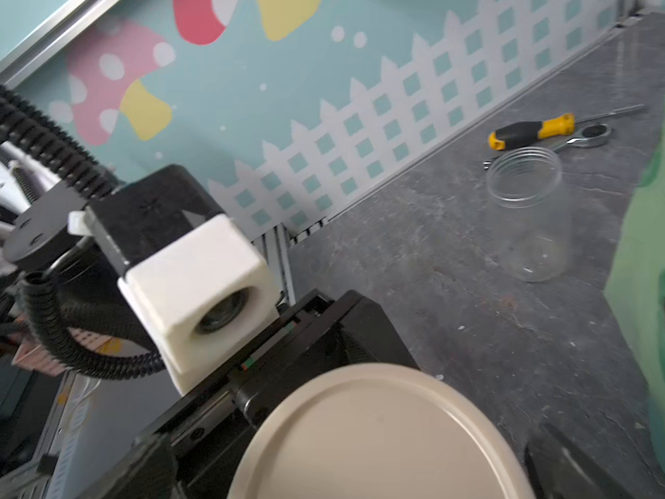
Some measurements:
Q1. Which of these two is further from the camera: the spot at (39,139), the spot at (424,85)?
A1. the spot at (424,85)

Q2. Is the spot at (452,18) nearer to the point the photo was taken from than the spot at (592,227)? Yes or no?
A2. no

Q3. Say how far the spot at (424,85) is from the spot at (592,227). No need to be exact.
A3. 373 mm

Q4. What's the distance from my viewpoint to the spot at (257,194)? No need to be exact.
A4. 680 mm

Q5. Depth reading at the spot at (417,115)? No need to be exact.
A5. 664 mm

